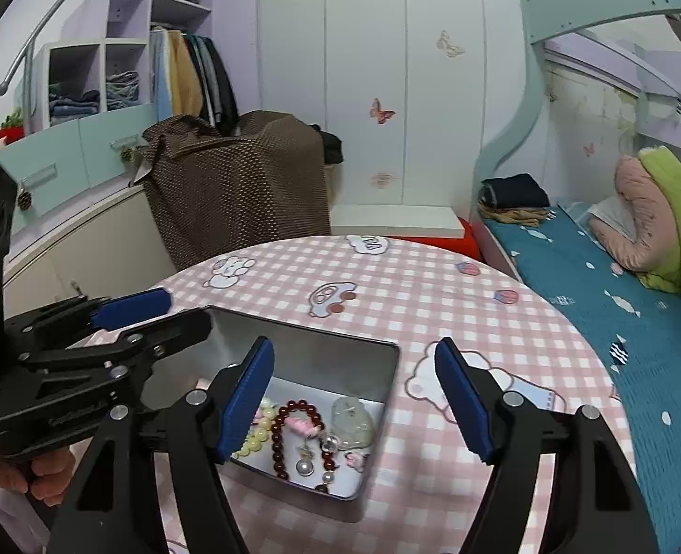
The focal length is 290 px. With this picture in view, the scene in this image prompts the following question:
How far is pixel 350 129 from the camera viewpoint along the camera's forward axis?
4.296ft

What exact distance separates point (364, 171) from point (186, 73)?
999 mm

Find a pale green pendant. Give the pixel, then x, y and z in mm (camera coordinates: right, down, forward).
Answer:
[352, 419], at (8, 98, 183)

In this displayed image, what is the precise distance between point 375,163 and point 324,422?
1.391m

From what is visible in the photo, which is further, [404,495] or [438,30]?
[438,30]

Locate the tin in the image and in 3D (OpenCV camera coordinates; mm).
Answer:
[305, 332], at (-22, 35, 178)

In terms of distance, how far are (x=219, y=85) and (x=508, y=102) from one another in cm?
141.2

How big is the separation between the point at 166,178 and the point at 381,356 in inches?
36.55

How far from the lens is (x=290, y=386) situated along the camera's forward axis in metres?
0.214

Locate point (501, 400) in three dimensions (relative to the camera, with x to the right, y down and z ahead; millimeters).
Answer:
(45, 36, 67)

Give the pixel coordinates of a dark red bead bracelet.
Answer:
(277, 436)

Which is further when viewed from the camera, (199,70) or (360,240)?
(199,70)

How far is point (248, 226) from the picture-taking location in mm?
779

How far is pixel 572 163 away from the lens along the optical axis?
1120 millimetres

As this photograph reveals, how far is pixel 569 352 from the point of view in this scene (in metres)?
0.206

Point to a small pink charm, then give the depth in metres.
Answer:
(301, 427), 0.183 metres

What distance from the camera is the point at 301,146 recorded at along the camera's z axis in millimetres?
908

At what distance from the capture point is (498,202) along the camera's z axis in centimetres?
110.5

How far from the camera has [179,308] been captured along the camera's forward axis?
31.1 centimetres

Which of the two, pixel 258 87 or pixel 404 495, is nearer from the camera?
pixel 404 495

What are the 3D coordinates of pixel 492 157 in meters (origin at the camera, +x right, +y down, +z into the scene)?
(0.765, -0.599, 1.223)
